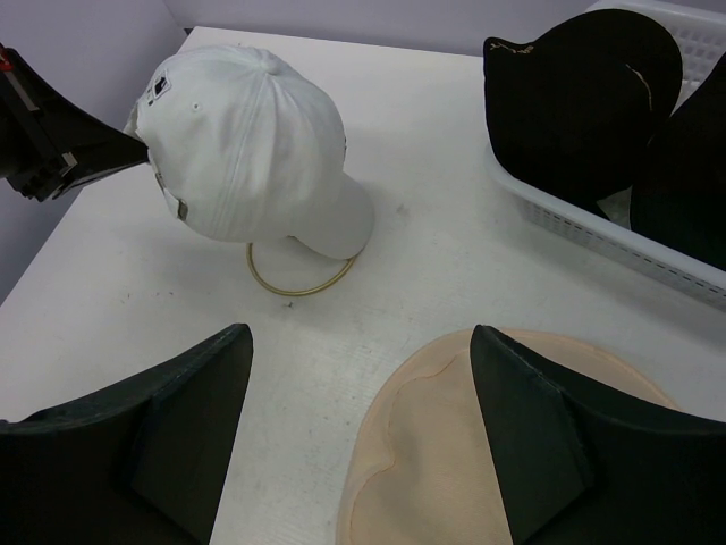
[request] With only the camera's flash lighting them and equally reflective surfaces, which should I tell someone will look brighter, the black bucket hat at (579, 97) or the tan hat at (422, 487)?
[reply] The tan hat
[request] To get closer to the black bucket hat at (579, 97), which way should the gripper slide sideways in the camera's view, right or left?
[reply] Right
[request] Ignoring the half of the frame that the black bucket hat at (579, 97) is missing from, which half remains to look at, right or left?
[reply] Right
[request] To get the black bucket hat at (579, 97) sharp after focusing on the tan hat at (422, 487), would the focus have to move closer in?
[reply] No
